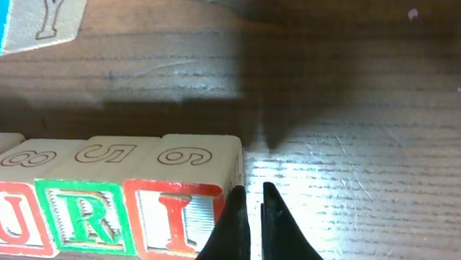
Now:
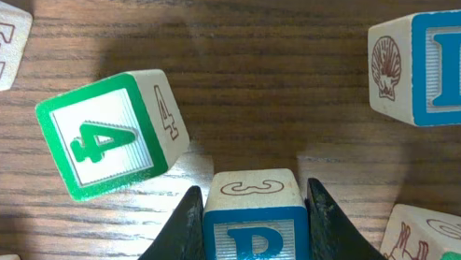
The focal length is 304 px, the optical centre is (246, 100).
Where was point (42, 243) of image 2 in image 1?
out of view
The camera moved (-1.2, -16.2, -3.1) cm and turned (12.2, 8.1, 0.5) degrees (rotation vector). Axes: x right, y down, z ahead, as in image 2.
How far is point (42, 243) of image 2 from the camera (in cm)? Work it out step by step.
Same point in image 1: out of view, so can't triangulate
Depth ~ 12.0 cm
